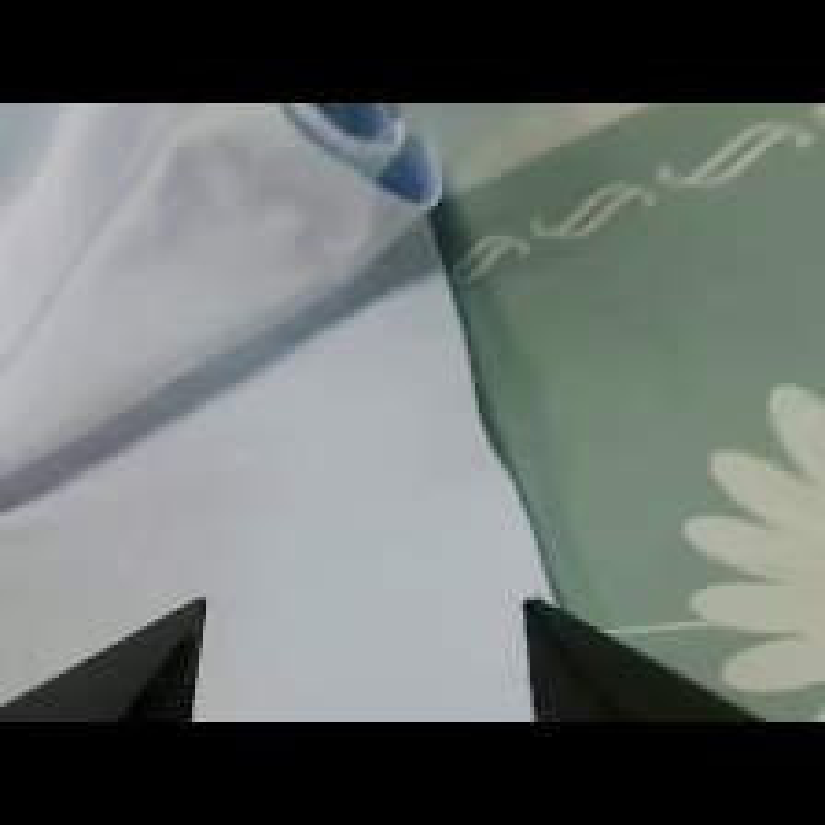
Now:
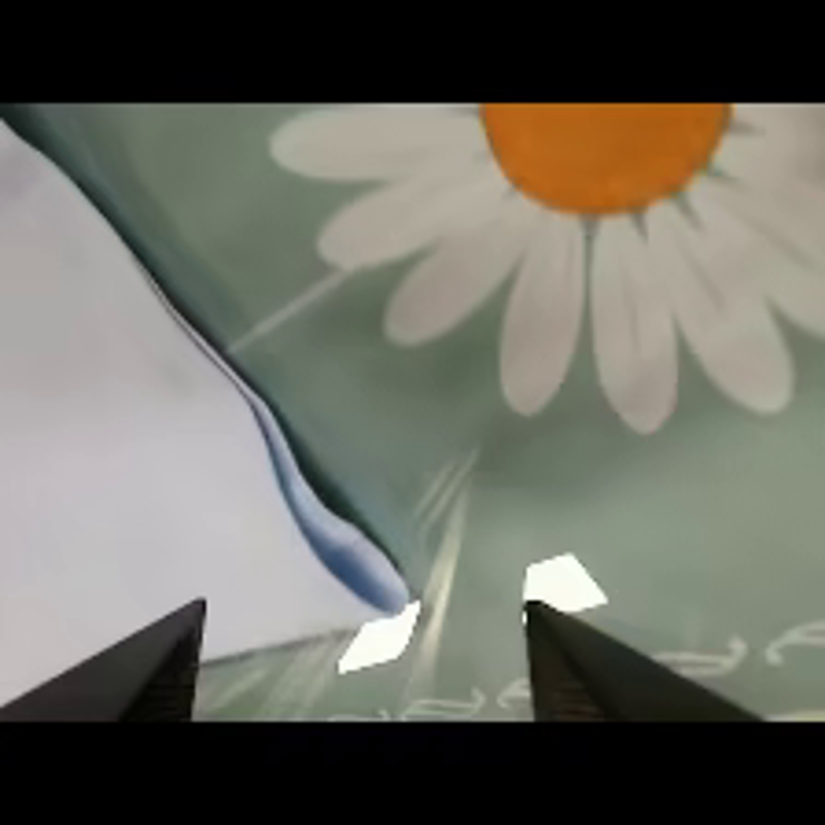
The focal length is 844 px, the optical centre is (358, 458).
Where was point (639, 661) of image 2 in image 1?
on the gripper
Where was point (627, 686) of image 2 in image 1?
on the gripper
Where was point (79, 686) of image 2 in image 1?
on the gripper
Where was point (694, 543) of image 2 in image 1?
out of view
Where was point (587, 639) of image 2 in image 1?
on the gripper
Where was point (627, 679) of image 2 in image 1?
on the gripper
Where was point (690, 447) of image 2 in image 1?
out of view
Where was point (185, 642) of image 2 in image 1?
on the gripper
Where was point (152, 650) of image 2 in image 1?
on the gripper
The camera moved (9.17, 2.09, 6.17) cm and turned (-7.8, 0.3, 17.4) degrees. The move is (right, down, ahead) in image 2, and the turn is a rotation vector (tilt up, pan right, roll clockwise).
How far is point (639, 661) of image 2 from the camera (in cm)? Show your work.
Match in image 1: it moves with the camera, so can't triangulate
Depth by eye ≈ 15.7 cm
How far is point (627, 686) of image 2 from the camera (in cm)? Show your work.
Match in image 1: it moves with the camera, so can't triangulate
Depth by eye ≈ 14.5 cm
